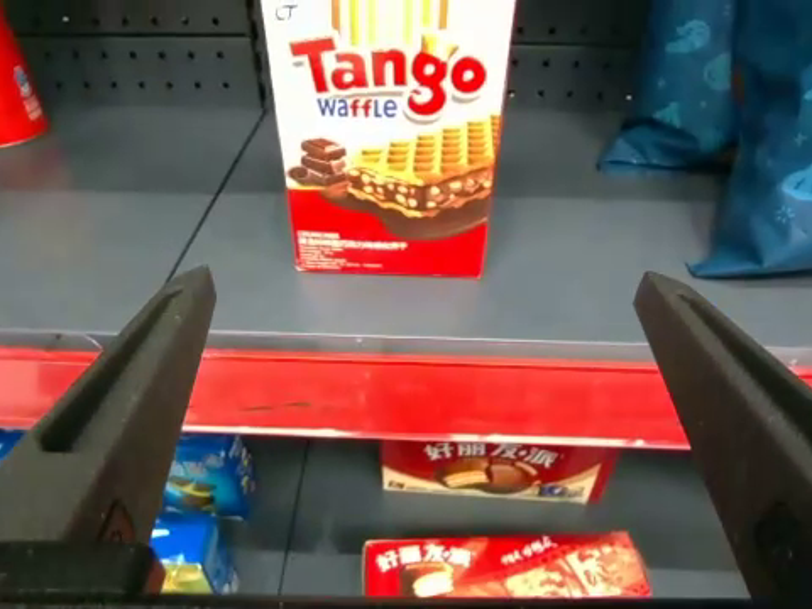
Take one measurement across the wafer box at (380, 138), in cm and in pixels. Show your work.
Actual size ≈ 10.6 cm
Edges: (279, 138), (499, 138)
Apparent size = 499 - 279 = 220 px
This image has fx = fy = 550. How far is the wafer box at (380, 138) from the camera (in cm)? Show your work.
Distance from the camera = focal length · actual size / apparent size = 550 · 10.6 / 220 = 26.5 cm
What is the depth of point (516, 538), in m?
0.52
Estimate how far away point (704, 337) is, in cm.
10.1
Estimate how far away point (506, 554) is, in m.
0.51
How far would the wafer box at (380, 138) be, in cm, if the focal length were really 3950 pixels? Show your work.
Distance from the camera = focal length · actual size / apparent size = 3950 · 10.6 / 220 = 190.3 cm
